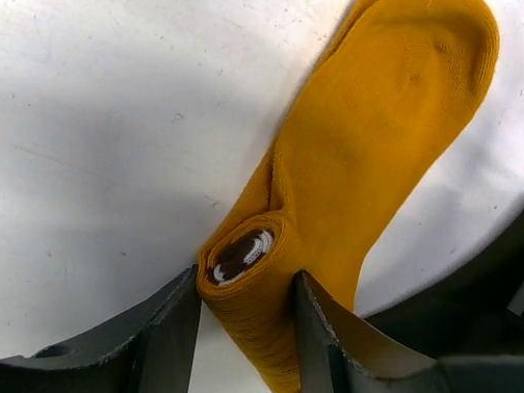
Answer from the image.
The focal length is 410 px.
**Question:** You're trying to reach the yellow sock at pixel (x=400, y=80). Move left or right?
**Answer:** Right.

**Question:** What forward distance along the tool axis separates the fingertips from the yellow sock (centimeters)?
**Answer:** 7.6cm.

